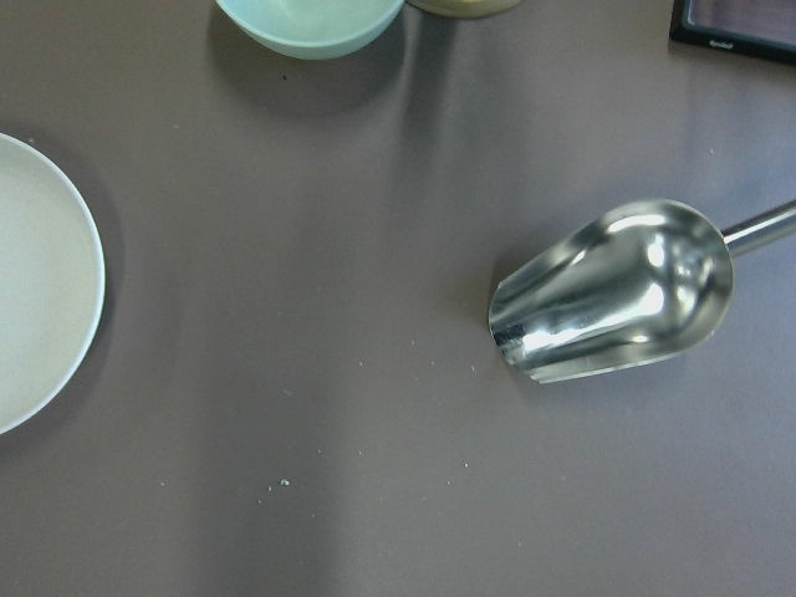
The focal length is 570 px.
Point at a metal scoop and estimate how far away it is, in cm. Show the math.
Pixel: (634, 289)
Endpoints: (629, 204), (662, 358)
Size in the image = √((662 - 629)² + (358 - 204)²) = 157 px
Real size ≈ 9.9 cm
Depth = focal length · real size / size in the image = 570 · 9.9 / 157 = 35.9 cm
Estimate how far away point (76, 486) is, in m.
0.373
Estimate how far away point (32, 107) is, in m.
0.392
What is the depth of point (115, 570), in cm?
36.9
